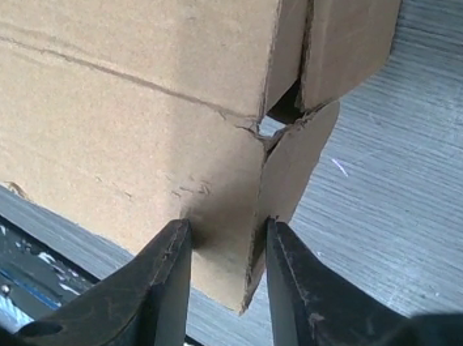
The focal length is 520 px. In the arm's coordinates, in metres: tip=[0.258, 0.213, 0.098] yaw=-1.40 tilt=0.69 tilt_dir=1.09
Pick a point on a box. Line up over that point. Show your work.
Box: pixel (83, 21)
Where the gripper would land: (223, 226)
Gap right in the image ≈ -0.039 m
Gap up in the image ≈ 0.055 m
Image right, in the arm's axes = (cos(yaw), sin(yaw)) = (cos(-1.40), sin(-1.40)) = (0.170, -0.985)
Image up, in the arm's axes = (-sin(yaw), cos(yaw)) = (0.985, 0.170)
Move = gap right × image right + gap up × image up = -0.039 × (0.170, -0.985) + 0.055 × (0.985, 0.170) = (0.048, 0.048) m
New position = tip + move = (0.258, 0.213) + (0.048, 0.048) = (0.306, 0.261) m
Distance to move = √(0.048² + 0.048²) = 0.068 m
Already lined up (within 0.02 m)? 0.068 ≥ 0.02, so no
